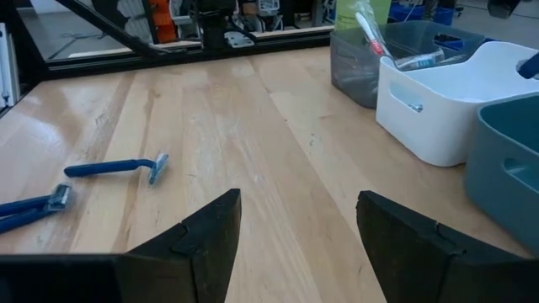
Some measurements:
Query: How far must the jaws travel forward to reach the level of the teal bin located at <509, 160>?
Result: 9.1 cm
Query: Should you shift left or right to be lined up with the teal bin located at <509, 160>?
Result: right
